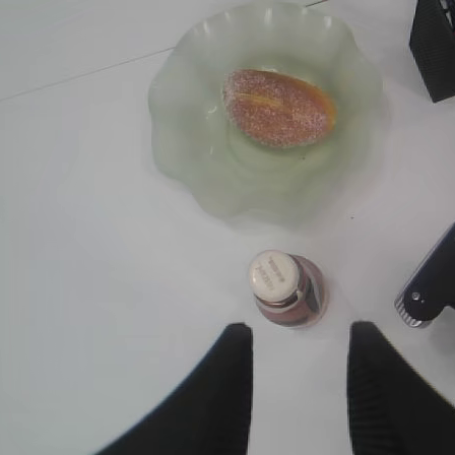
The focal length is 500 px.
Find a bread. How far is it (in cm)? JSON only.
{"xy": [280, 106], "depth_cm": 44.8}
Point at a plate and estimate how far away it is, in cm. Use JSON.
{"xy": [193, 153], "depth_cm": 48.5}
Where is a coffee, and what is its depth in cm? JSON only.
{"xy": [286, 289], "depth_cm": 30.9}
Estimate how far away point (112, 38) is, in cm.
56.1
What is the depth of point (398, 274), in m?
0.464
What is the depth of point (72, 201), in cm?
52.1
